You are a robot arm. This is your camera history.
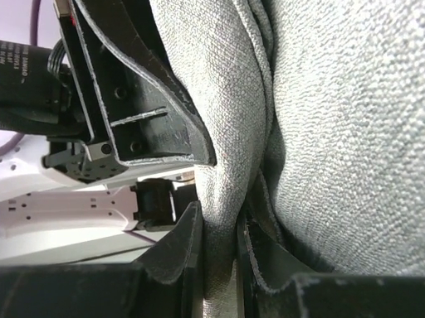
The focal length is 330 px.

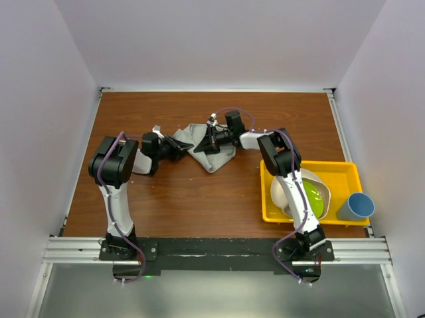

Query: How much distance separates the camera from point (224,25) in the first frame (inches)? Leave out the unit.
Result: 4.2
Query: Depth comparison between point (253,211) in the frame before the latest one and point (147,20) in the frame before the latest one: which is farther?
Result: point (147,20) in the frame before the latest one
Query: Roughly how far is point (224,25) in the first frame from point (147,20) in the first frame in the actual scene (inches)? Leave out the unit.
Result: 2.9
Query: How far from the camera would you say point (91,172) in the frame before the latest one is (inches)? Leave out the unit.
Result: 12.6
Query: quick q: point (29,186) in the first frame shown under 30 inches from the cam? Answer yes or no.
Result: Yes.
